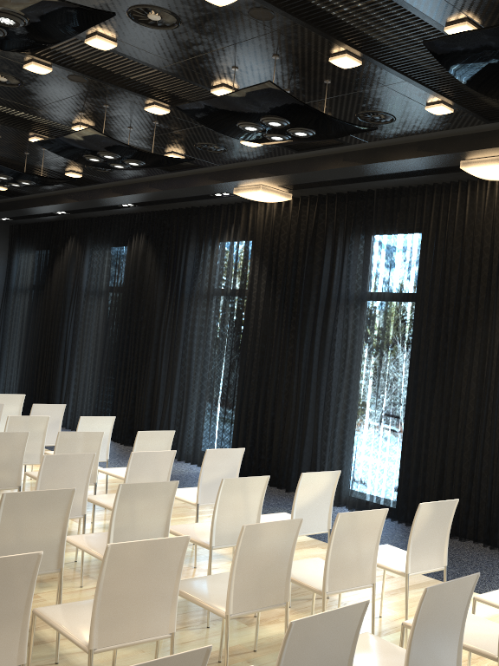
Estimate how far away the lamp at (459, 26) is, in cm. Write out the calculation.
Opposite edges: (443, 29), (475, 22)
Actual size ≈ 19.4 cm
Size in the image = √((475 − 443)² + (29 − 22)²) = 33 px
Focal length ≈ 770 px
Distance = focal length × actual size / size in the image = 770 × 19.4 / 33 = 452.7 cm
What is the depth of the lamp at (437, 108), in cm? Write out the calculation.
Opposite edges: (427, 102), (452, 113)
Actual size ≈ 21.3 cm
Size in the image = √((452 − 427)² + (113 − 102)²) = 27 px
Distance = focal length × actual size / size in the image = 770 × 21.3 / 27 = 607.4 cm
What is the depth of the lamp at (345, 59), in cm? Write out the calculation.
Opposite edges: (332, 54), (357, 66)
Actual size ≈ 19.3 cm
Size in the image = √((357 − 332)² + (66 − 54)²) = 28 px
Distance = focal length × actual size / size in the image = 770 × 19.3 / 28 = 530.8 cm
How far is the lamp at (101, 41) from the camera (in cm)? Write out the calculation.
Opposite edges: (87, 37), (115, 47)
Actual size ≈ 21.2 cm
Size in the image = √((115 − 87)² + (47 − 37)²) = 30 px
Distance = focal length × actual size / size in the image = 770 × 21.2 / 30 = 544.1 cm
